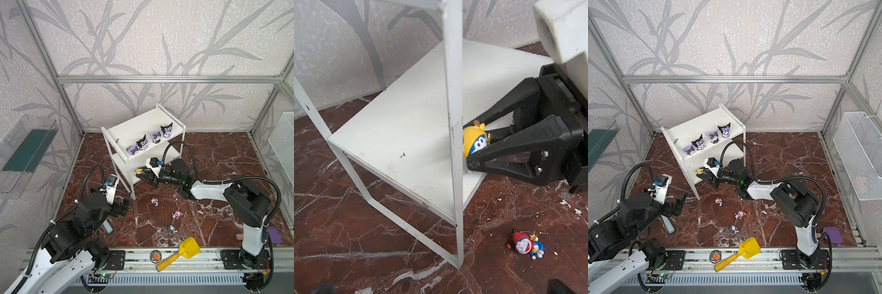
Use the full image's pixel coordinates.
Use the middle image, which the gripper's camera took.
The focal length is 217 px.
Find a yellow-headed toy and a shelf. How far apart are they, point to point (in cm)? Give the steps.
Yellow-headed toy: at (473, 141), depth ≈ 19.4 cm
Shelf: at (452, 76), depth ≈ 9.3 cm
Gap in the image plane ≈ 2.9 cm
Depth gap = 19.4 - 9.3 = 10.1 cm
Total distance = √(gap in the image plane² + depth gap²) = √(2.9² + 10.1²) = 10.5 cm
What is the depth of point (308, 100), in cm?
24.5
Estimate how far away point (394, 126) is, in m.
0.285
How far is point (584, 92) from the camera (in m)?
0.165
